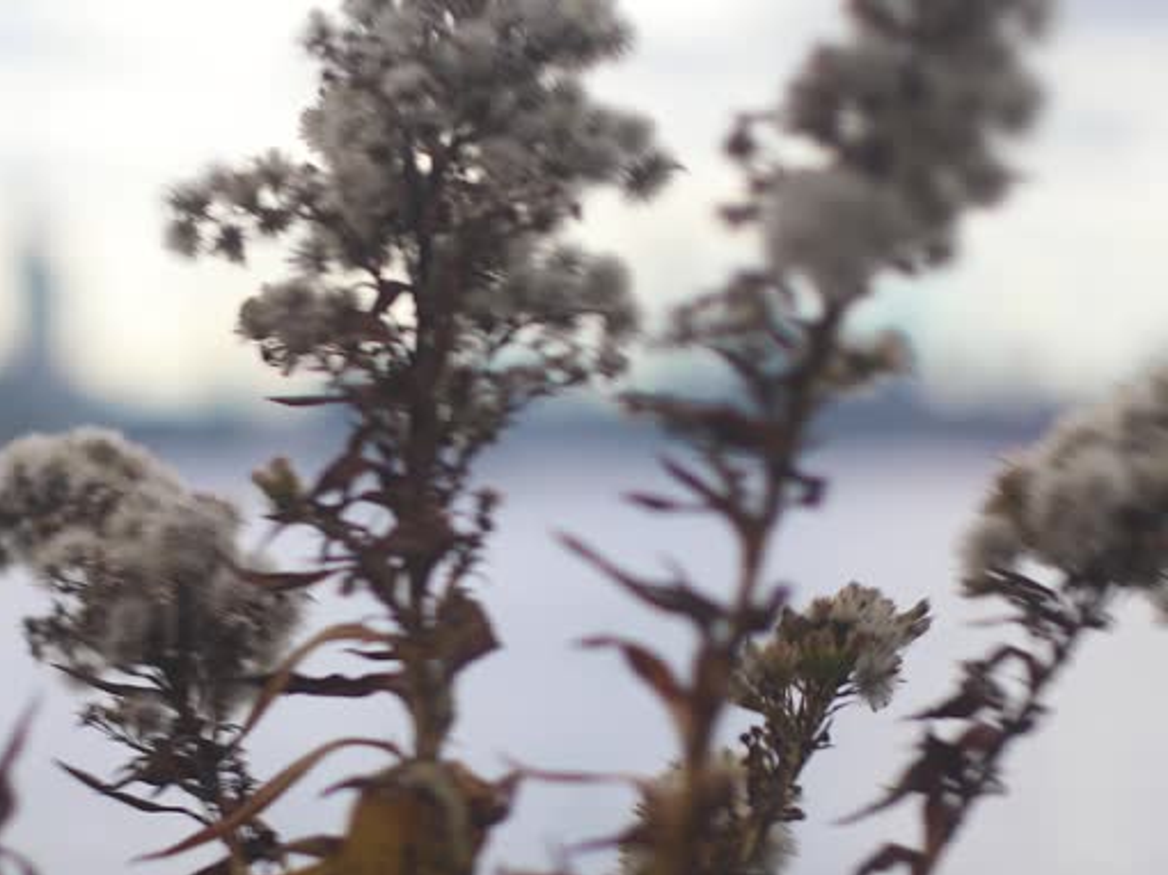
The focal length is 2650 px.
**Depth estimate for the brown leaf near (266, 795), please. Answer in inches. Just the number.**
18.4

